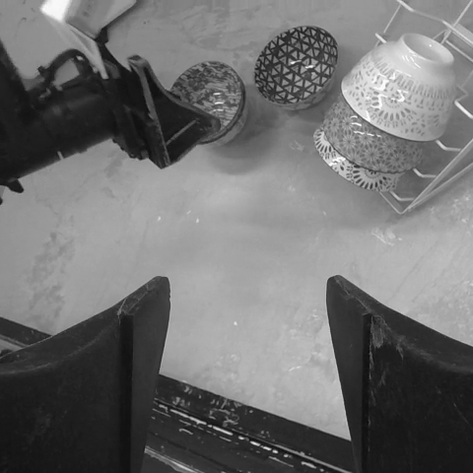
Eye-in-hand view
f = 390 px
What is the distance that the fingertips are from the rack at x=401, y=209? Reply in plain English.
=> It measures 14.6 inches.
